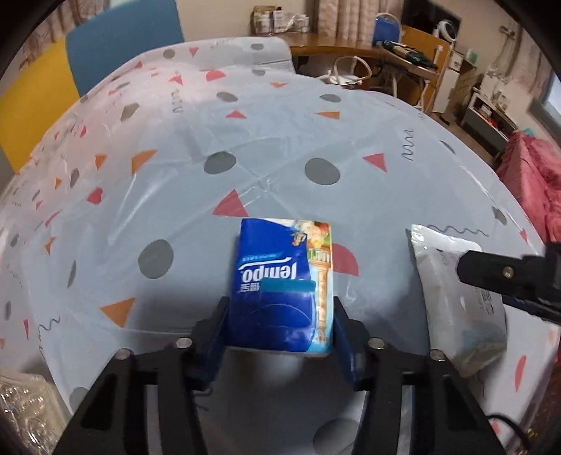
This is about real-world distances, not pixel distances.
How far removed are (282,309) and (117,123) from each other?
0.29m

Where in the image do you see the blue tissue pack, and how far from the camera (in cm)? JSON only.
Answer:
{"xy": [281, 284], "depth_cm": 10.5}

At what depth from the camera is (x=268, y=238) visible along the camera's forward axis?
11.8cm

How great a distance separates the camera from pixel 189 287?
133 mm

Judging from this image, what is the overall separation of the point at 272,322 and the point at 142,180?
0.17 meters

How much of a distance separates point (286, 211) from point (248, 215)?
0.03m

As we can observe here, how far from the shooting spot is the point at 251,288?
10.5 cm

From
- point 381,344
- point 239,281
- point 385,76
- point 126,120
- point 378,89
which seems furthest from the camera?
point 378,89

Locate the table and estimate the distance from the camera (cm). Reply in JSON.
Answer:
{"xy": [281, 140], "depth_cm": 20.1}

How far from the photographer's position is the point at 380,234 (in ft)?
0.49

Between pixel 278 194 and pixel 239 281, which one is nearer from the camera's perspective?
pixel 239 281

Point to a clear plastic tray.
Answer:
[25,409]

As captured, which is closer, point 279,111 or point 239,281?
point 239,281

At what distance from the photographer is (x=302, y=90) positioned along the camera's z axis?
0.27 metres

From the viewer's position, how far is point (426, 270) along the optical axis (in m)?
0.13

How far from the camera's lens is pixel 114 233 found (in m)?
0.15

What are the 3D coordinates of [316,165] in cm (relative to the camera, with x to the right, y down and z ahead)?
(3.4, -7.2, 18.4)

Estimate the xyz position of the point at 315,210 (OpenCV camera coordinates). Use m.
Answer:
(0.028, -0.026, 0.160)

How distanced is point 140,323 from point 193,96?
265 millimetres

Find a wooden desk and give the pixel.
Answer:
(350, 51)

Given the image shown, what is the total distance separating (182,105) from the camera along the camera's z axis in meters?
0.20
